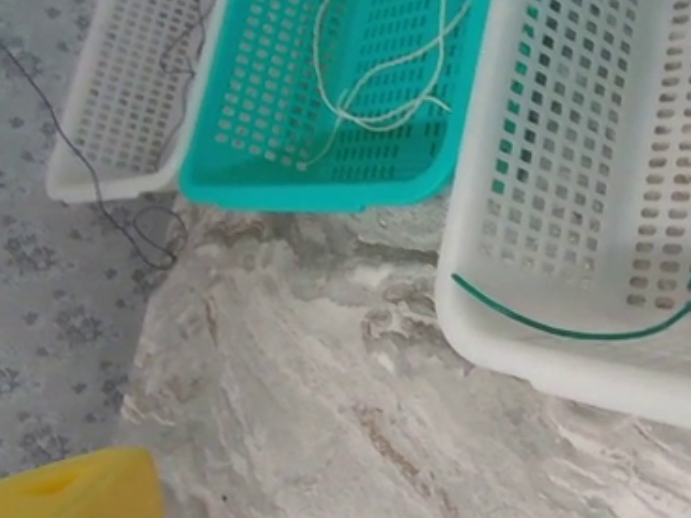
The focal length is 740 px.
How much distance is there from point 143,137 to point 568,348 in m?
0.581

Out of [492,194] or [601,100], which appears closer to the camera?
[492,194]

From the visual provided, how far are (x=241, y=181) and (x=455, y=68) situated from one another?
0.174 metres

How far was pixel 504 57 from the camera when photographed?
0.349 m

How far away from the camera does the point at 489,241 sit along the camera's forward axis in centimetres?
34.5

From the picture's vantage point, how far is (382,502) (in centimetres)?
47.2

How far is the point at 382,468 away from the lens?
479 millimetres

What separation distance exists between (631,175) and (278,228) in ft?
1.031

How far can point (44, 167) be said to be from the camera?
73.7 cm

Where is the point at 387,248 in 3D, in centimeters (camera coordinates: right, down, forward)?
(3.1, -0.8, 52.1)

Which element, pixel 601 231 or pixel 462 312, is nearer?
pixel 462 312

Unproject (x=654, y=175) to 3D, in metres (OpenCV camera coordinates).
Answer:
(0.167, -0.045, 0.378)

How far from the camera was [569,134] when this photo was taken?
0.375m

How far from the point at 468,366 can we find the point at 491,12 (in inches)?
8.31

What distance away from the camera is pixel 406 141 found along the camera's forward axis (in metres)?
0.528

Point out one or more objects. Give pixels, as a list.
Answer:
- teal basket (278, 171)
- thin dark strand (15, 68)
- cream cable (391, 2)

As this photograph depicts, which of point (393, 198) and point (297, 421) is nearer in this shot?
point (393, 198)

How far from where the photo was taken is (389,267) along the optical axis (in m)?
0.515
